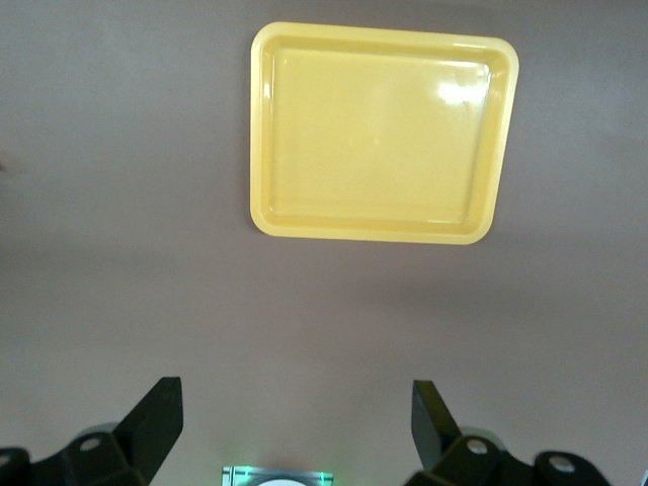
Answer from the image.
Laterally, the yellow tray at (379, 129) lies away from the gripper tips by 0.085 m right.
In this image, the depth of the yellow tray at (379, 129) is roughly 0.528 m.
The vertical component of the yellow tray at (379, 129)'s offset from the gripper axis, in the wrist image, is 0.172 m up.
